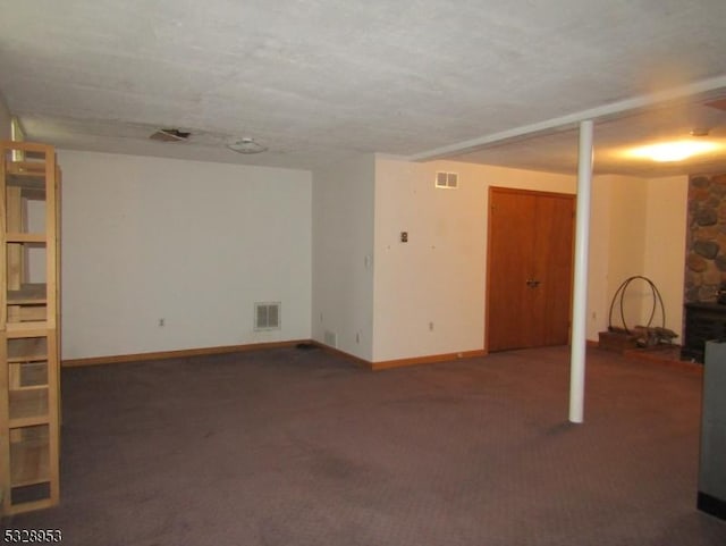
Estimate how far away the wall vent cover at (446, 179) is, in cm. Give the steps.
Endpoints: (435, 180), (458, 180)
Physical size ~ 28.8 cm
Size in pixels = 458 - 435 = 23 px
Focal length ~ 500 px
Distance = focal length * physical size / size in pixels = 500 * 28.8 / 23 = 626.1 cm
